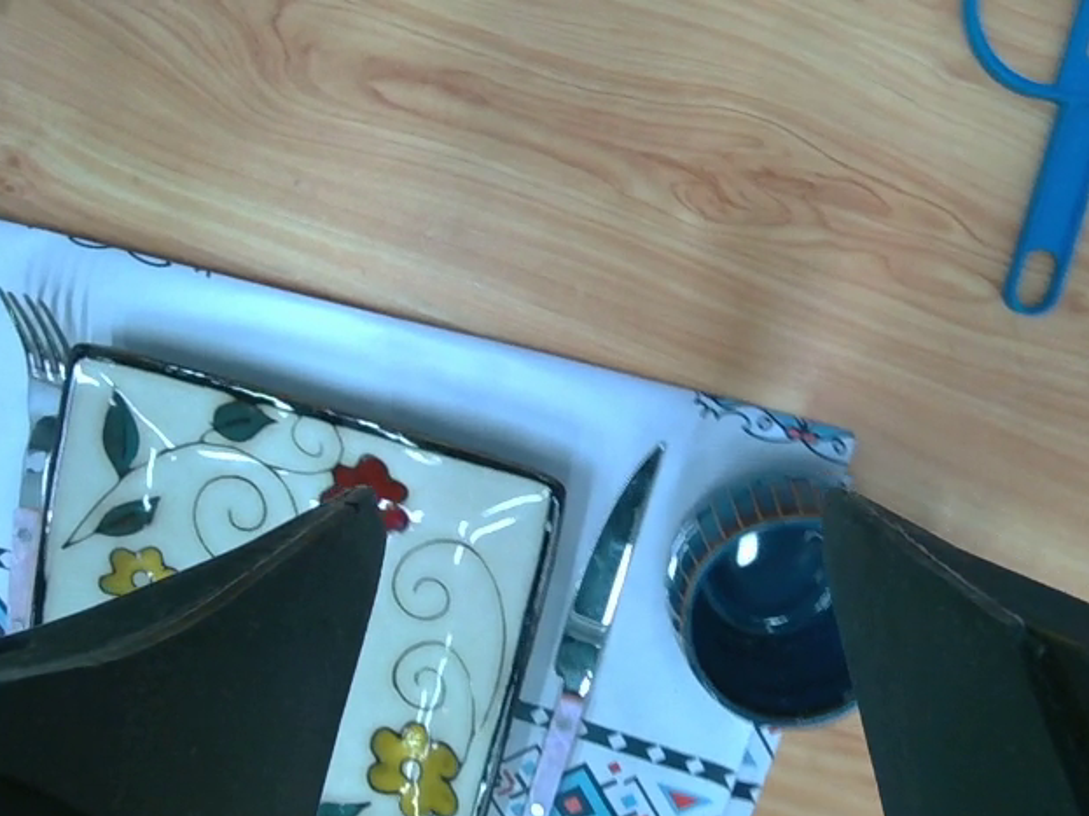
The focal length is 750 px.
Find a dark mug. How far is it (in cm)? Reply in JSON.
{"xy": [747, 572], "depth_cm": 30.6}
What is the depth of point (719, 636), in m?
0.29
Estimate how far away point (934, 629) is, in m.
0.10
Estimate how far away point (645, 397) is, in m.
0.30
